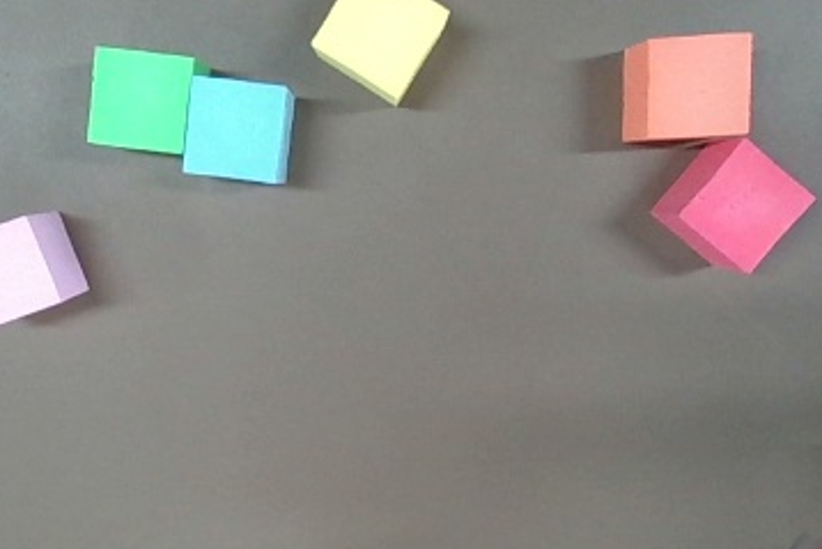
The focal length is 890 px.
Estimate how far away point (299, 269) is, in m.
0.63
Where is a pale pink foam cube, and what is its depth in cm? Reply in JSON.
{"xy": [14, 269], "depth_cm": 57.1}
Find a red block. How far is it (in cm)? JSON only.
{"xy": [735, 200], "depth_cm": 54.7}
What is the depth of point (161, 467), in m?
0.66
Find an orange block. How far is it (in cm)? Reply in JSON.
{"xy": [689, 86], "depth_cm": 53.5}
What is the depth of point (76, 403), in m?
0.65
